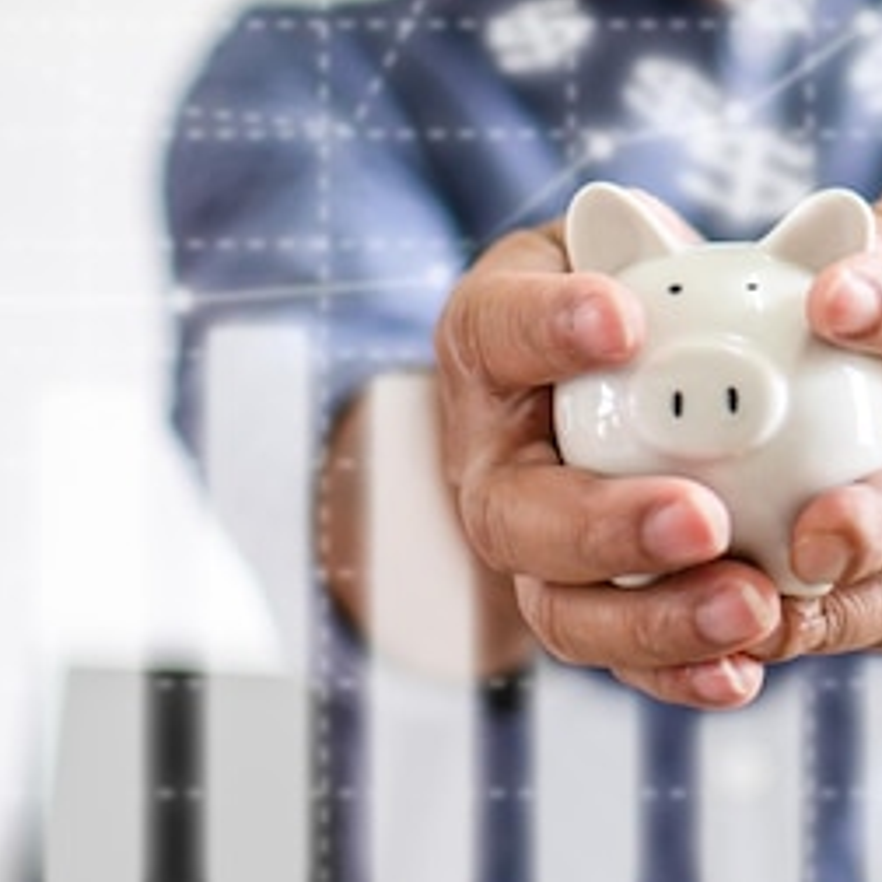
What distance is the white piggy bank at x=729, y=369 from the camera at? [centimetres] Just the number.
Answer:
66.7
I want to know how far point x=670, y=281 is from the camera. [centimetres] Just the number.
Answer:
68.6
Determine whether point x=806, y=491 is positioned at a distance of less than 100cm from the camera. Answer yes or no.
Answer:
yes
